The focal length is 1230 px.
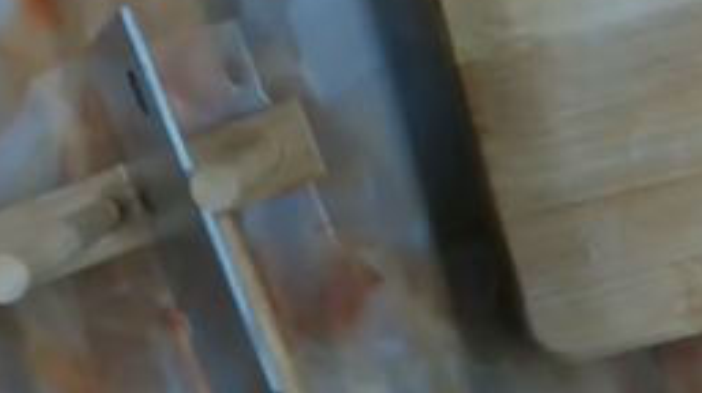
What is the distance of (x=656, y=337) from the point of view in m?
0.312

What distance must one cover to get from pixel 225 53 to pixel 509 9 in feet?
0.246

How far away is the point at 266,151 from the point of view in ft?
1.032

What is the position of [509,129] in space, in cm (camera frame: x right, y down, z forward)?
(3.9, -1.7, 30.6)

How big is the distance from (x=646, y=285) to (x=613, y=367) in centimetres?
3.1

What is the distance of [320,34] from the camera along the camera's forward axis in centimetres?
32.0

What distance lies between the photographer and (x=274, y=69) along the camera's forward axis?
32.2cm

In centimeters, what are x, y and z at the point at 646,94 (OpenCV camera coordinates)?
(7.2, -2.5, 30.3)

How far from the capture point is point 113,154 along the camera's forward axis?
0.326 m

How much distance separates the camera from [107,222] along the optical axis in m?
0.294

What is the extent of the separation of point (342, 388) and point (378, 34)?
0.312 ft

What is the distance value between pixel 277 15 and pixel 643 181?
0.102 m

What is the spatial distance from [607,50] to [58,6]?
0.142 meters

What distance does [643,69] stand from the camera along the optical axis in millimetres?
303

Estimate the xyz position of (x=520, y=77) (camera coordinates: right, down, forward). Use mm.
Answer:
(42, -29, 304)

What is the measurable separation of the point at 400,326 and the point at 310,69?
7.2cm

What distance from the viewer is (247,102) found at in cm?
32.3

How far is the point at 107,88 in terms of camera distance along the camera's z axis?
0.303 m
